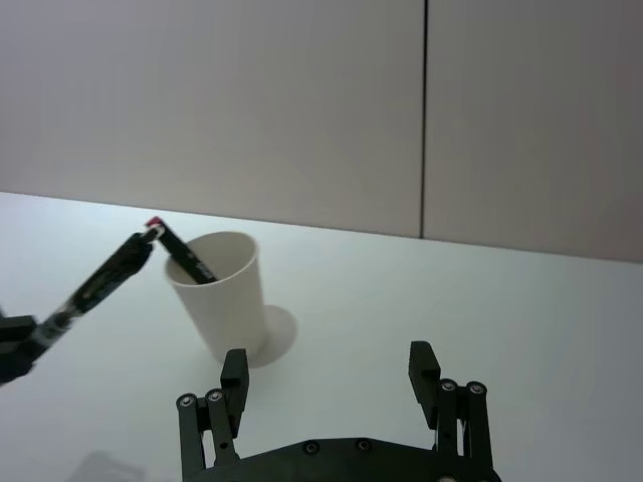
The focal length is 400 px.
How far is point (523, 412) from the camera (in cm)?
33.4
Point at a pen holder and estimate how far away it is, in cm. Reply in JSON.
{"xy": [224, 308], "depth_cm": 35.3}
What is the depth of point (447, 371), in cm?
37.6
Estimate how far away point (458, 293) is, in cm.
45.9
